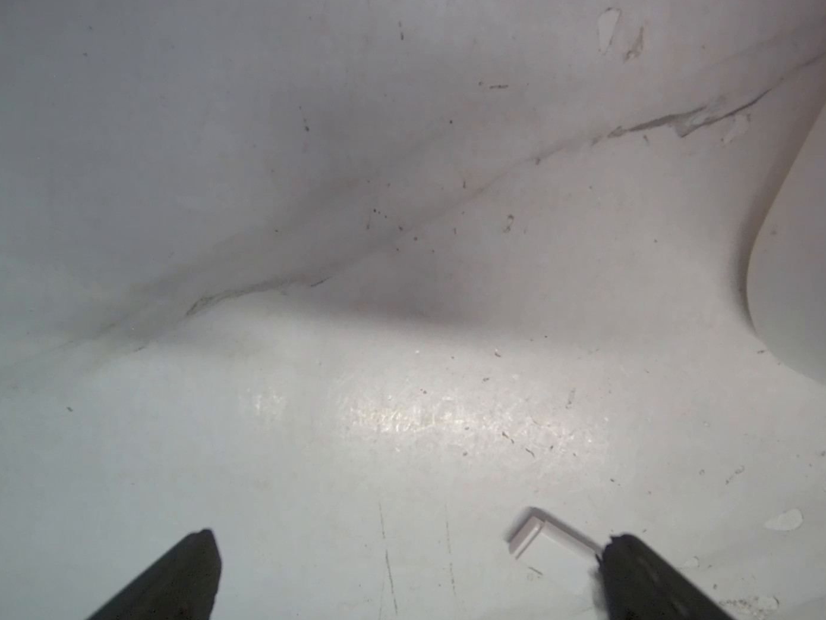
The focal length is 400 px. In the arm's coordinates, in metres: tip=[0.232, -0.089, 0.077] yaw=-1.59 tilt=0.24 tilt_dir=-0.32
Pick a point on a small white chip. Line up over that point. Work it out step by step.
Small white chip: pixel (532, 534)
Going straight down, the gripper lands at: (405, 427)
Offset right in the picture ~ 0.055 m
Offset up in the picture ~ -0.051 m
Picture right, in the arm's axes = (cos(yaw), sin(yaw)) = (cos(-1.59), sin(-1.59)) = (-0.019, -1.000)
Picture up, in the arm's axes = (-sin(yaw), cos(yaw)) = (1.000, -0.019)
Move = offset right * picture right + offset up * picture up = 0.055 * (-0.019, -1.000) + (-0.051) * (1.000, -0.019) = (-0.052, -0.054) m
New position = tip + move = (0.232, -0.089) + (-0.052, -0.054) = (0.180, -0.143) m
Distance to move = sqrt((-0.052)**2 + (-0.054)**2) = 0.075 m
Lined up to begin with (within 0.02 m)? 0.075 >= 0.02, so no
